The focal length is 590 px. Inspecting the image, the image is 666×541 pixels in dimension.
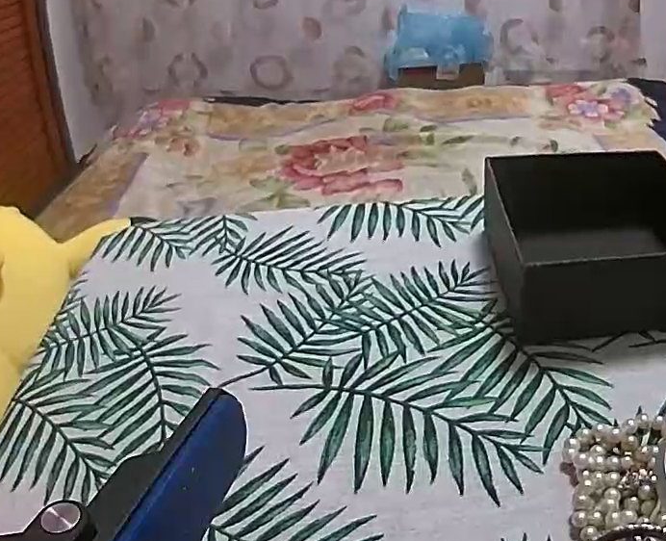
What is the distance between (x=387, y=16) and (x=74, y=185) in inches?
53.53

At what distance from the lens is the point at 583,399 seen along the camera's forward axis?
278 millimetres

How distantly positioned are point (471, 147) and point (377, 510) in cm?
108.2

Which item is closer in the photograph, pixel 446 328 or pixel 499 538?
pixel 499 538

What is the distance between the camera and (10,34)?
42.01 inches

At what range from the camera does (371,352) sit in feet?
1.086

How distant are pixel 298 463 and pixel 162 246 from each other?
23.7 centimetres

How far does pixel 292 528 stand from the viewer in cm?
24.6

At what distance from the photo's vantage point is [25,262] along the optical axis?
65.9 centimetres

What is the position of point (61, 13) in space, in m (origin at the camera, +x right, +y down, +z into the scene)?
(-1.149, -0.960, 2.042)

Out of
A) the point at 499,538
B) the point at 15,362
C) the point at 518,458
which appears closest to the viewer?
the point at 499,538

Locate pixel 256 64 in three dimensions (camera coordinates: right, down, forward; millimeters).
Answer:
(-314, -760, 2134)

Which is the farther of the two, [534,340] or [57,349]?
[57,349]

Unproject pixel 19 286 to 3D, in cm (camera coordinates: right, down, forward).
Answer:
(-37.9, 2.5, 63.8)

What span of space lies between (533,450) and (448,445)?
1.58 inches

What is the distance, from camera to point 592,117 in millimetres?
1310

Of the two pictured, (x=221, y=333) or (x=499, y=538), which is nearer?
(x=499, y=538)

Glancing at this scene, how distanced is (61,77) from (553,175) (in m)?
2.330

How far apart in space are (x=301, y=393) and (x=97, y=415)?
0.121m

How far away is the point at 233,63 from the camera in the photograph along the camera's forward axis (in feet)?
7.012

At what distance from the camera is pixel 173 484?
8.9cm

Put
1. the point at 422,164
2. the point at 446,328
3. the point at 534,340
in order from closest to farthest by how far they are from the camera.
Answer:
the point at 534,340 → the point at 446,328 → the point at 422,164

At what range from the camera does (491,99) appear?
4.630 feet
